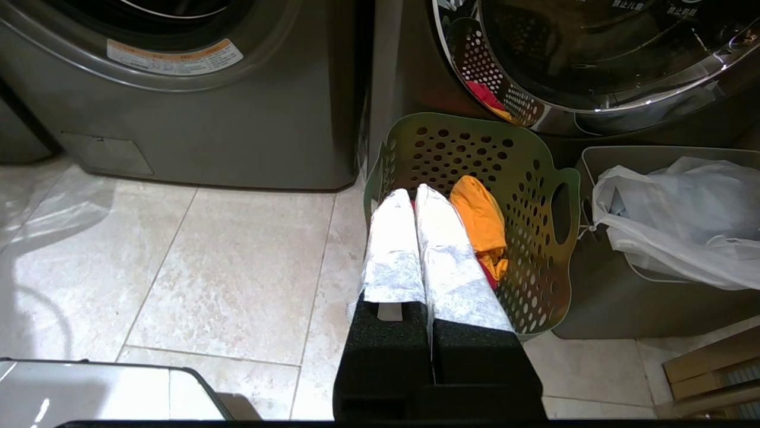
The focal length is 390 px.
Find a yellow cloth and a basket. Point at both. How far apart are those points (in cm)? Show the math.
Yellow cloth: pixel (476, 205), depth ≈ 74.3 cm
Basket: pixel (439, 147), depth ≈ 72.0 cm
Gap across the image ≈ 13.1 cm
Depth gap = 74.3 - 72.0 = 2.3 cm
Straight-line distance = √(gap across the image² + depth gap²) = √(13.1² + 2.3²) = 13.3 cm
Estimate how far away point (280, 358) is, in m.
0.73
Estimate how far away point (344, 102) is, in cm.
73.0
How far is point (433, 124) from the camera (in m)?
0.68
